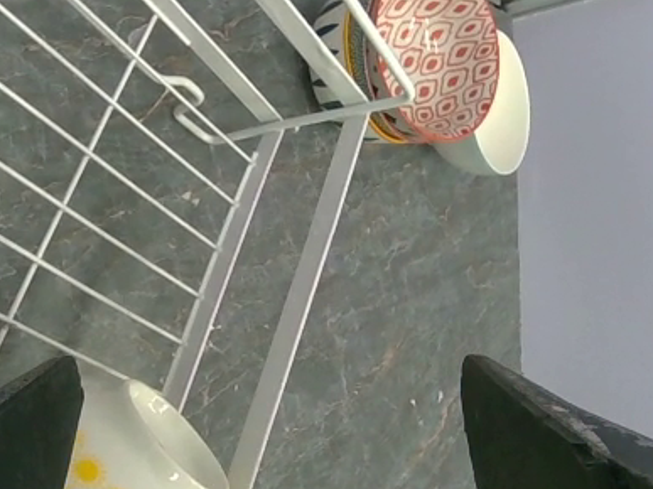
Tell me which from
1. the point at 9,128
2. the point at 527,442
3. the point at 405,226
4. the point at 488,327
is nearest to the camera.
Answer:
the point at 527,442

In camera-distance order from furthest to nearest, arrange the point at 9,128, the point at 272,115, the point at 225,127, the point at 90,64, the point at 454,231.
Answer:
the point at 454,231, the point at 225,127, the point at 272,115, the point at 90,64, the point at 9,128

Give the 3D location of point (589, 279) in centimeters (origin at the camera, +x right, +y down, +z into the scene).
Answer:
(28.1, 3.8, 72.6)

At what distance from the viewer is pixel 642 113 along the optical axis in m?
0.702

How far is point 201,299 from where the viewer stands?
1.058 ft

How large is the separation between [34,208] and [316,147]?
21.8 centimetres

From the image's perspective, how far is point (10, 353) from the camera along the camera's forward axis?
29.0cm

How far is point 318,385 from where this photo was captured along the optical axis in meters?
0.463

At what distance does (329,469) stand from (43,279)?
261mm

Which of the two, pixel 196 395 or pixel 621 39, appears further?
pixel 621 39

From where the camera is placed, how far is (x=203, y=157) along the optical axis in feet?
1.266

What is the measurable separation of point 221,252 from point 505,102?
35.0 cm

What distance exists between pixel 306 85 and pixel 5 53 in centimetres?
21.5

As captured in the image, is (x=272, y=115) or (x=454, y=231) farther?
(x=454, y=231)

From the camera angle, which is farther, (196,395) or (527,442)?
(196,395)

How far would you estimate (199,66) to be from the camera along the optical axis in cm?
38.7

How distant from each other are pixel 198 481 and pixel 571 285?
0.613 meters

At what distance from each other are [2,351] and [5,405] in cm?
20.6

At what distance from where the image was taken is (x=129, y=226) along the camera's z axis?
34.3 centimetres

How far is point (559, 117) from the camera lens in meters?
0.751

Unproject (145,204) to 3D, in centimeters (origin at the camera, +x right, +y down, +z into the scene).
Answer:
(-9.8, -2.1, 35.3)

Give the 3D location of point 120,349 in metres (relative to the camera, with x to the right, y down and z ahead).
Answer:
(-0.108, 0.055, 0.336)

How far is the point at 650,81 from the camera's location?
2.292ft
